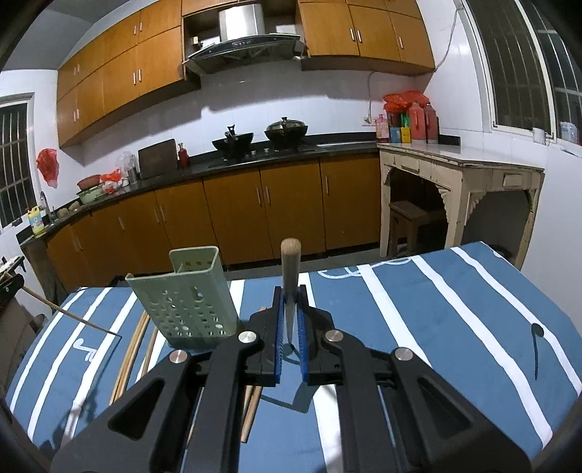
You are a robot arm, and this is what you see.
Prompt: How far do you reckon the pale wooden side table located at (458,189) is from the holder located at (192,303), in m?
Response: Best guess: 0.863 m.

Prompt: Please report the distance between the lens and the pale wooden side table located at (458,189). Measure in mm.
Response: 634 mm, roughly.

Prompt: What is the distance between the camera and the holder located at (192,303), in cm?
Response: 26.3 cm or so.

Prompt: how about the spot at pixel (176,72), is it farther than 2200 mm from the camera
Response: no

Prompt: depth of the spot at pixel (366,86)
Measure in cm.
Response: It's about 162.9 cm away.

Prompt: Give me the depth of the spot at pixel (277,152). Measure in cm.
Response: It's about 148.0 cm away.

